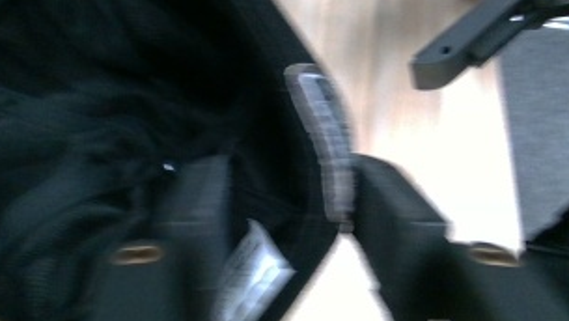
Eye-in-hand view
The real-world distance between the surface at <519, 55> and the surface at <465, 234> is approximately 1186 millimeters.
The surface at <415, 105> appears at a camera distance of 223 millimeters.
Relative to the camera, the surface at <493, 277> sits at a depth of 66 millimeters.
